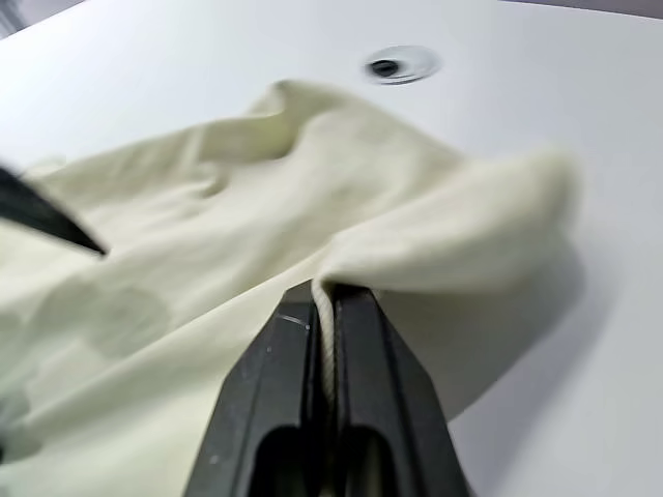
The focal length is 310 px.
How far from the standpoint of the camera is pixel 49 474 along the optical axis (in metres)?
0.10

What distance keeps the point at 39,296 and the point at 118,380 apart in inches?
2.62

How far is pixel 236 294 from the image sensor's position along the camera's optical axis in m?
0.12

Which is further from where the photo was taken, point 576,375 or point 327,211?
point 327,211

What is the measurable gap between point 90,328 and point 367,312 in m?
0.12

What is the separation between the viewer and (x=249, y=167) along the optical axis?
17.9 cm

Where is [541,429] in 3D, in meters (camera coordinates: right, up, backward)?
(0.065, -0.050, -0.097)

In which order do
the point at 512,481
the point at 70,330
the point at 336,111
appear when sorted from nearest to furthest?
the point at 512,481 → the point at 70,330 → the point at 336,111

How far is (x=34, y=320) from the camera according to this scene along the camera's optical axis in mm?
136

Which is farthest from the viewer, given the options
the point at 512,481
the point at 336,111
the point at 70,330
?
the point at 336,111

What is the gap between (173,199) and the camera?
17.2cm

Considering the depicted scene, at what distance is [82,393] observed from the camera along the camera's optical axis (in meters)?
0.11

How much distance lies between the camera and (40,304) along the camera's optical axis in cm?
13.8

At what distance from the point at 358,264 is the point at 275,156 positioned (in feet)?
0.41

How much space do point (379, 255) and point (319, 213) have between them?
0.06 meters

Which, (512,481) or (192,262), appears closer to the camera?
(512,481)

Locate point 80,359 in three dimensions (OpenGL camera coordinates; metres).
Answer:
(-0.098, -0.037, -0.123)

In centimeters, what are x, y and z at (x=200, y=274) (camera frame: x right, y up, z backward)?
(-5.5, -0.4, -13.2)

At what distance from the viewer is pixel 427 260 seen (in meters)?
0.09

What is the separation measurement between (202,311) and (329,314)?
6.8cm

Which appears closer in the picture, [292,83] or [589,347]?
[589,347]

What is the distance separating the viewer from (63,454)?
10.7 centimetres

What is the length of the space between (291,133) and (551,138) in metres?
0.14
